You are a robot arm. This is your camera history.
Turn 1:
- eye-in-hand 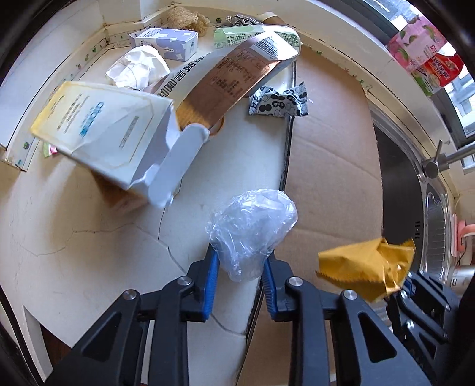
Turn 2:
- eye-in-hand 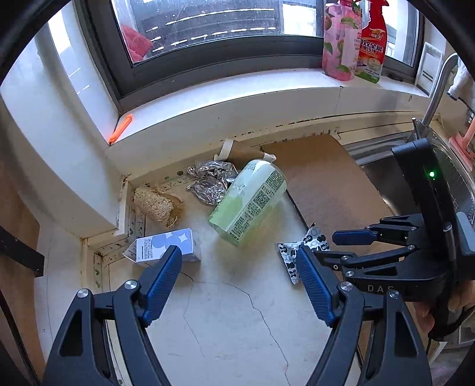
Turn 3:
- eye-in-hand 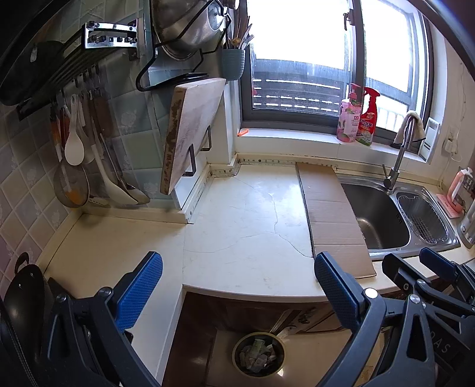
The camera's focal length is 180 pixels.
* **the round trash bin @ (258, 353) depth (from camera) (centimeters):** 67.0
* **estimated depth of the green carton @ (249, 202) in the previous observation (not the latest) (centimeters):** 21.0
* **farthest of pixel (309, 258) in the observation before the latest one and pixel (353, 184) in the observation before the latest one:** pixel (353, 184) in the observation before the latest one
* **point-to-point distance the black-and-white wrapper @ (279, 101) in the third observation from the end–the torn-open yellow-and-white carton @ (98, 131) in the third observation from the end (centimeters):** 17.2
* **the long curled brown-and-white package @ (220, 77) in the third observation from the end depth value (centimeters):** 11.0
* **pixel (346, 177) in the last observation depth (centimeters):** 67.2
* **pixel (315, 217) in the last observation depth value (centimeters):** 49.2
